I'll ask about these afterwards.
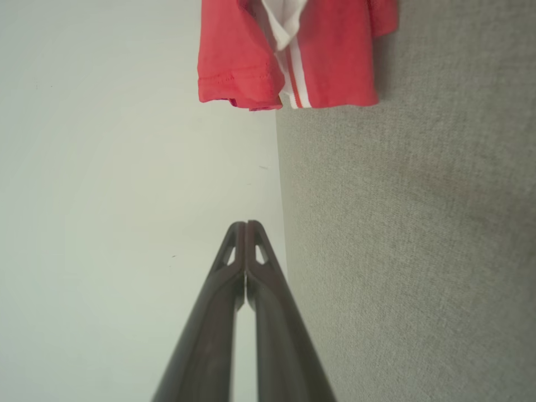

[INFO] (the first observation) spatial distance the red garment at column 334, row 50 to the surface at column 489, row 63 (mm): 56
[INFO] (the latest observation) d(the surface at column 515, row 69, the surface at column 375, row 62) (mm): 65
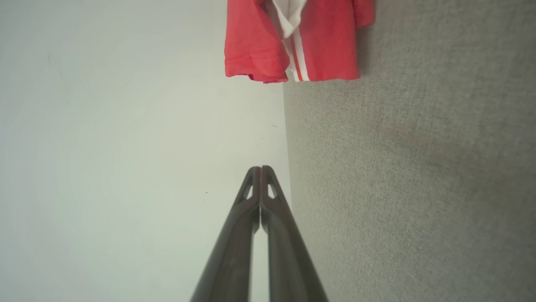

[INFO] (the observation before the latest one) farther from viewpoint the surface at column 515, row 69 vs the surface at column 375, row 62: surface at column 375, row 62
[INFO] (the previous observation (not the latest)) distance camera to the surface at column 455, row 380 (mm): 112
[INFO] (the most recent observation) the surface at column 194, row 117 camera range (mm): 499
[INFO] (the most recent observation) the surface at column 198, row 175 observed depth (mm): 550
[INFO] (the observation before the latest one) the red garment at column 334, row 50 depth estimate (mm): 123
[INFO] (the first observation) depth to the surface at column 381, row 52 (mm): 136
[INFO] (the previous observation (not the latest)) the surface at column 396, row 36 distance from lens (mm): 127
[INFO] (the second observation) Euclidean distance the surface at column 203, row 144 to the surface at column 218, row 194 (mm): 146
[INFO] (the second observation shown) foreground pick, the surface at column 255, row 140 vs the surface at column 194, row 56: surface at column 194, row 56
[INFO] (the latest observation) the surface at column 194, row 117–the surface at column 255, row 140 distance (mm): 160
